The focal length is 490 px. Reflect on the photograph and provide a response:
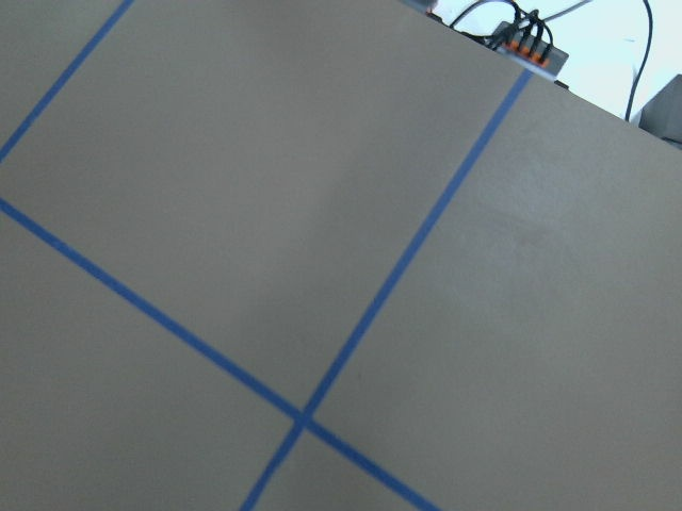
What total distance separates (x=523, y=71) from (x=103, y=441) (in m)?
0.525

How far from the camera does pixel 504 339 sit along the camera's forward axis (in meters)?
0.436

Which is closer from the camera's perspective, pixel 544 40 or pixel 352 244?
pixel 352 244

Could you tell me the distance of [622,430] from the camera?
0.415 m

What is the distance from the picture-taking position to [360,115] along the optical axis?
49.2 cm

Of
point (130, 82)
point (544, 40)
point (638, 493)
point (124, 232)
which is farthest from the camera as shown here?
point (544, 40)

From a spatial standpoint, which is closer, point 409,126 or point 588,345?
point 588,345

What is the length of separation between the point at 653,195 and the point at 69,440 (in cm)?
57.3

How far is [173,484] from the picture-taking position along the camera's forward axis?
415mm

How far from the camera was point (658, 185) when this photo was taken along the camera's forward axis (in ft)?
1.522

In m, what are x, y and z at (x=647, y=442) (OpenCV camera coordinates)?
(0.256, 0.158, 0.412)

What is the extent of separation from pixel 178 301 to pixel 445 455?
27.1cm

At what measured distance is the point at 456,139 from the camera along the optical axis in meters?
0.482

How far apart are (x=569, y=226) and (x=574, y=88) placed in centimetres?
24.0

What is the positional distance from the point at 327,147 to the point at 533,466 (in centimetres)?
34.0

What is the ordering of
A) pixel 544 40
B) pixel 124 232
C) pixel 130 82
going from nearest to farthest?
pixel 124 232
pixel 130 82
pixel 544 40

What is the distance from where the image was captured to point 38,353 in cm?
44.5

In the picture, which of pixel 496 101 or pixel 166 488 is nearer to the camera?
pixel 166 488

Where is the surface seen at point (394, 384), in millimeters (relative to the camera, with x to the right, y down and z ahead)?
(46, 114, 429)

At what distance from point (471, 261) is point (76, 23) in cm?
48.4

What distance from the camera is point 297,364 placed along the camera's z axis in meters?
0.436

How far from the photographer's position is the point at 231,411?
428 mm

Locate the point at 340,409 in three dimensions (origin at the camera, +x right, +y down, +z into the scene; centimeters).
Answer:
(-0.2, 13.4, 42.6)
